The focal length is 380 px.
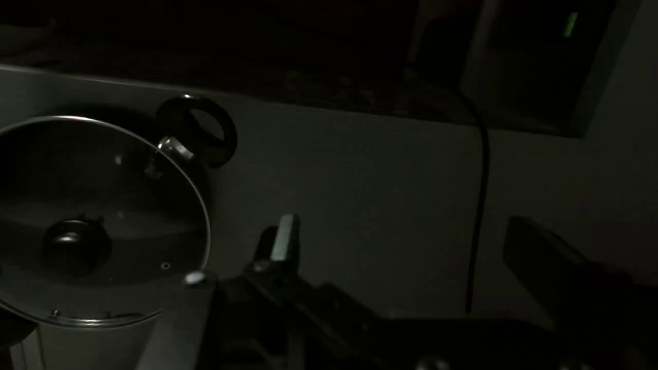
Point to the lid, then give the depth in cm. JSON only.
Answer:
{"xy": [133, 205], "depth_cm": 48.2}

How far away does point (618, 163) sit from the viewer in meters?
0.60

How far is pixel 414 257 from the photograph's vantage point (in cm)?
61.3

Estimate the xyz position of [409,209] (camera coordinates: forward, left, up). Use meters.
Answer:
(0.574, -0.120, -0.035)

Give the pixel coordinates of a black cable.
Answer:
(482, 180)

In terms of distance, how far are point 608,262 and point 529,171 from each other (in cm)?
27.7

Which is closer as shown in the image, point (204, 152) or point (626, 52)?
point (204, 152)

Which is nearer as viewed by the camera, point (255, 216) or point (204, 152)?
point (204, 152)

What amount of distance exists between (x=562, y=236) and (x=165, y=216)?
627 millimetres

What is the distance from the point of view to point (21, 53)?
17.83 inches

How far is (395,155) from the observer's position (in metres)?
0.53

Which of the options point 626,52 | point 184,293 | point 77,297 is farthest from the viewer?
point 626,52

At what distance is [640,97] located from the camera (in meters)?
0.56

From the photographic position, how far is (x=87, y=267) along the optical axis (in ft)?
1.17

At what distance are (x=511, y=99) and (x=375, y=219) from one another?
0.35 metres

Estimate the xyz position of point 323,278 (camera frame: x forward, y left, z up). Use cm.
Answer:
(60.2, 1.3, -14.7)

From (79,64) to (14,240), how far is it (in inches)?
8.64

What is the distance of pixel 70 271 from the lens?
35.3cm

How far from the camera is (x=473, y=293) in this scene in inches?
26.03
